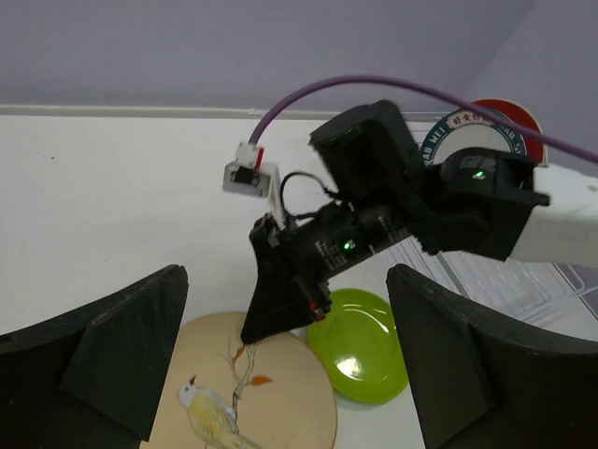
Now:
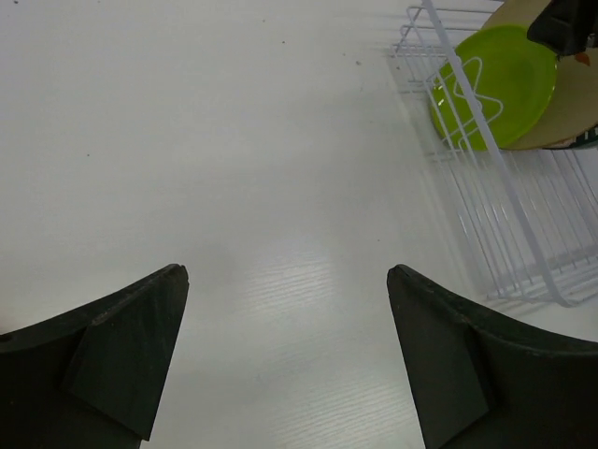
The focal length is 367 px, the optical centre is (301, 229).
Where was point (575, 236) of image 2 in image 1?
[510, 290]
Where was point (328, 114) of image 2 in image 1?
hidden
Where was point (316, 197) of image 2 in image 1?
hidden
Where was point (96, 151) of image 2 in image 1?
[112, 258]
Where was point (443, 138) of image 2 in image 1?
hidden
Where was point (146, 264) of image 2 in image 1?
hidden
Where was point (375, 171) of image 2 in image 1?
hidden
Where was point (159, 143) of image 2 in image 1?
[161, 248]
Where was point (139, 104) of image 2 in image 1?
[144, 220]
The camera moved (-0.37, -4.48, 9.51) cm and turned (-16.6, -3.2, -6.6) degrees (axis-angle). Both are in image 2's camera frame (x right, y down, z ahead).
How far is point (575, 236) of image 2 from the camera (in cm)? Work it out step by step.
In image 1: (510, 290)
Lens distortion: small
Corrected for the turn = (510, 290) rotated by (16.6, 3.2, 6.6) degrees = (532, 209)
Parallax in x = 532 - 575 = -43 px
Pixels from centre = 532 - 301 = 231 px
Depth = (focal length × move right - pixels from centre × move ahead) / parallax = (367 × (-0.37) - 231 × 9.51) / (-43) = (-135.79 - 2196.81) / (-43) = -2332.6 / (-43) = 54.2 cm
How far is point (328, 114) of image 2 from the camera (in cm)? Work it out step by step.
In image 1: hidden, so can't triangulate
Depth by eye ≈ 45.7 cm
